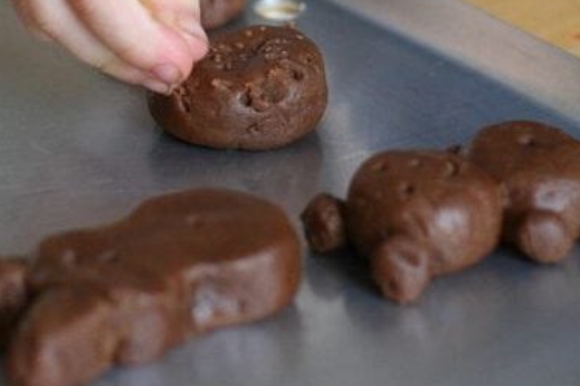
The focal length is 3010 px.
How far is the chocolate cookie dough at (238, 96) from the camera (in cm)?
73.0
